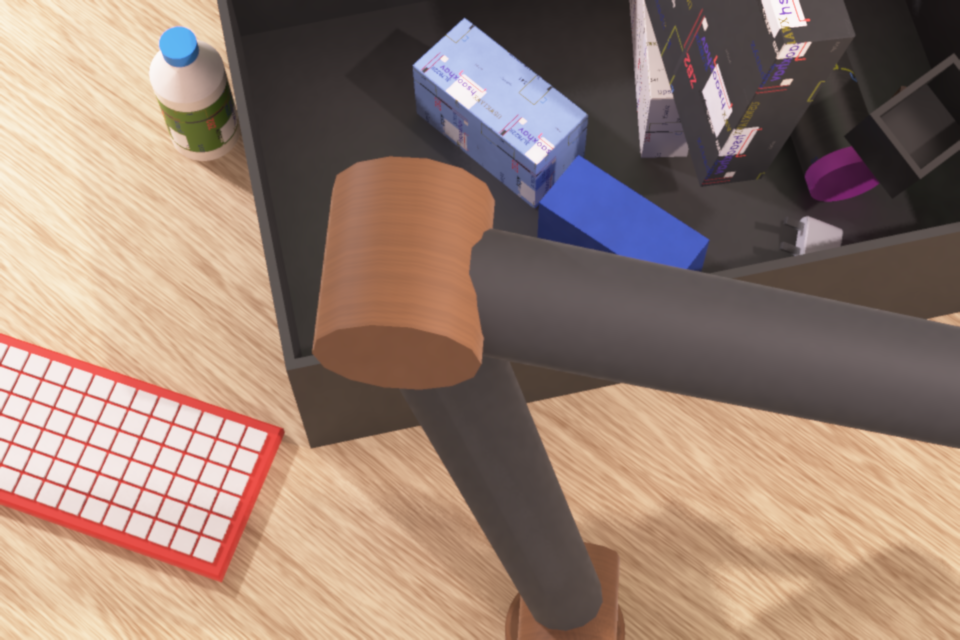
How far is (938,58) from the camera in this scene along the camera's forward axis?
145.8cm

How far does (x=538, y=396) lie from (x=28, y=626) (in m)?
0.434

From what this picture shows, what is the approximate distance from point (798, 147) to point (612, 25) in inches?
8.28

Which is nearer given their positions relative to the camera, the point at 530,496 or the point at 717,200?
the point at 530,496

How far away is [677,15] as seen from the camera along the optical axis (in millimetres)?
1319

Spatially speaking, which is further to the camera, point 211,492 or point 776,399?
point 211,492

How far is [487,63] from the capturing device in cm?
139.4

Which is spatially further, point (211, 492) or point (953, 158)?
point (953, 158)

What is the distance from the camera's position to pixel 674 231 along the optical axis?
1.330 m

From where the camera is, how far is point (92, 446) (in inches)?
52.66

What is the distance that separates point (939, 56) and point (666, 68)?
26.5cm

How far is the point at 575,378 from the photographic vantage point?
133.5 cm

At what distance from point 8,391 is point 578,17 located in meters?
0.588

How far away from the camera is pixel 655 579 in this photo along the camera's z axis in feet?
4.281

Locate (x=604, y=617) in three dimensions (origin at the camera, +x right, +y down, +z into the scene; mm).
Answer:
(86, 204, 1161)

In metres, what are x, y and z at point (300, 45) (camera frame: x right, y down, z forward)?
(-0.159, -0.243, 1.496)

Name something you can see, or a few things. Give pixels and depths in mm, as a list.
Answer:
- box (499, 111): 1376 mm

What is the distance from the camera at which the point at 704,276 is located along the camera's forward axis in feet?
2.333
